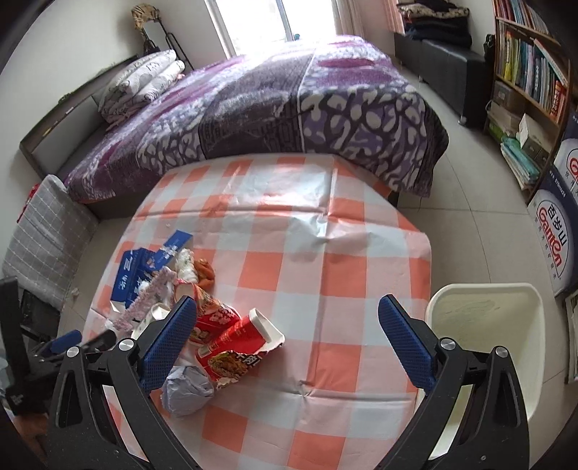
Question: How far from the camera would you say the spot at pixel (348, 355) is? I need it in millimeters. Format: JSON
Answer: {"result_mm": 214}

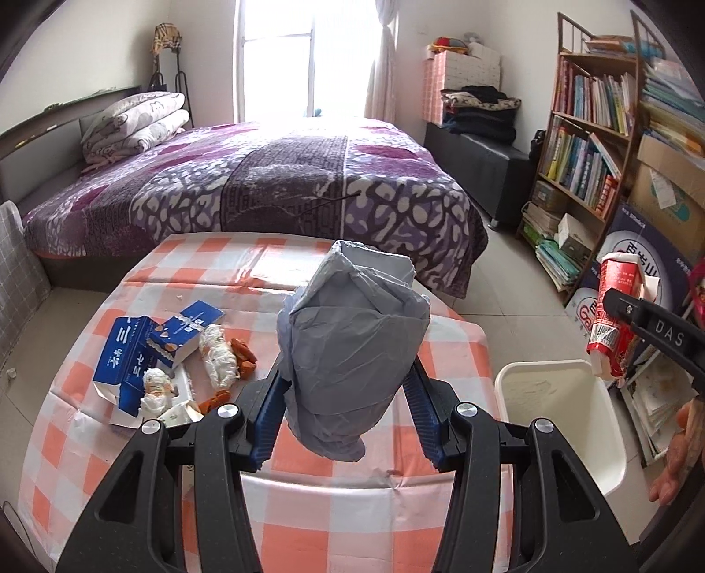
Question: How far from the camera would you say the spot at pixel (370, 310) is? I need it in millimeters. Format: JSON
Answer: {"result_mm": 94}

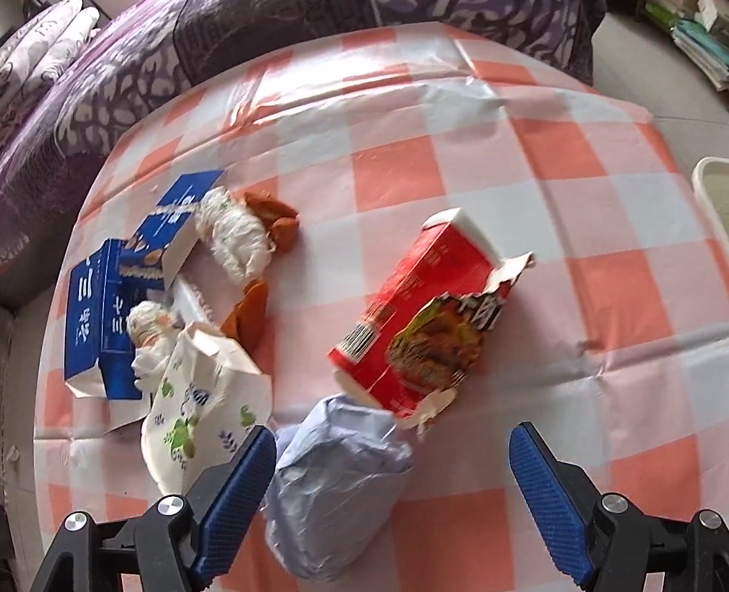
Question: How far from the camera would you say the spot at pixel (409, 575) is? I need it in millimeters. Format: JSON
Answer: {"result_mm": 138}

